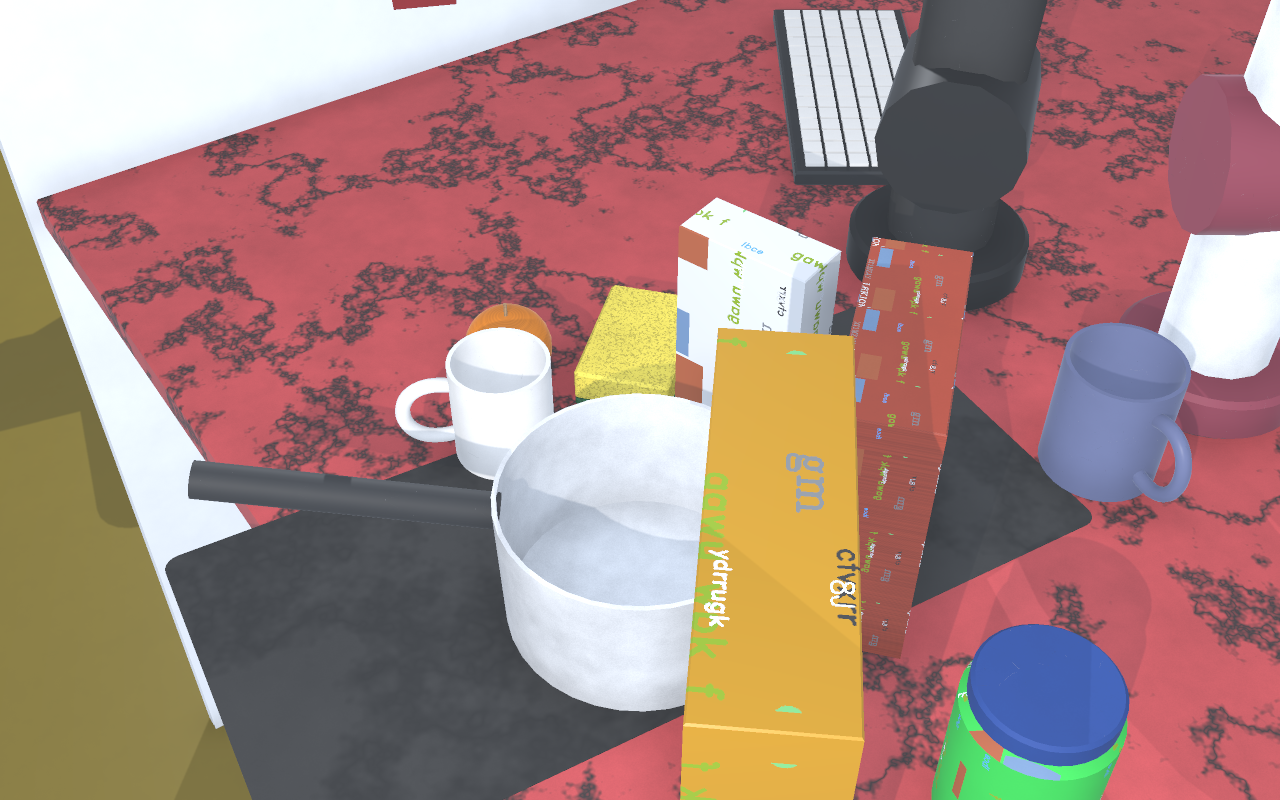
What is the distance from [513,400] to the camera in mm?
877

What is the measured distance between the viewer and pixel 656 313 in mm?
1007

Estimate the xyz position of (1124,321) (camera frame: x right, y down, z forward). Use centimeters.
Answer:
(35.2, -5.7, 99.4)

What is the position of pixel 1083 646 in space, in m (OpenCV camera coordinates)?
(0.219, 0.122, 0.677)

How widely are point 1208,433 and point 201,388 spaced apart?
713 millimetres

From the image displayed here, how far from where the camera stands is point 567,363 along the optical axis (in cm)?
101.3

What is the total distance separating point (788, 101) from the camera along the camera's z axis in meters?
1.261

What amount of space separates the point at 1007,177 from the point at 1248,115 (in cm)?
18.2

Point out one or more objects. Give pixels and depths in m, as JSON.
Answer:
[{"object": "mug", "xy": [1112, 429], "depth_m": 0.867}, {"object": "pot", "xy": [571, 525], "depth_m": 0.888}]

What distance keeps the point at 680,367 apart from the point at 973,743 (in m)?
0.319

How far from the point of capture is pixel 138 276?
1.090 m

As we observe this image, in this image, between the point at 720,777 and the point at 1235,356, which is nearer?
the point at 720,777

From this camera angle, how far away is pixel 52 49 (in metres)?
1.106

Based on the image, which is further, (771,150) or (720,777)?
(771,150)

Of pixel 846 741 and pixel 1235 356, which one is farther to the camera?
pixel 1235 356

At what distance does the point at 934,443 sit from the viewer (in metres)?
0.695

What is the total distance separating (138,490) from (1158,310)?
0.998 m

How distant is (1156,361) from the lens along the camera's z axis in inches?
35.63
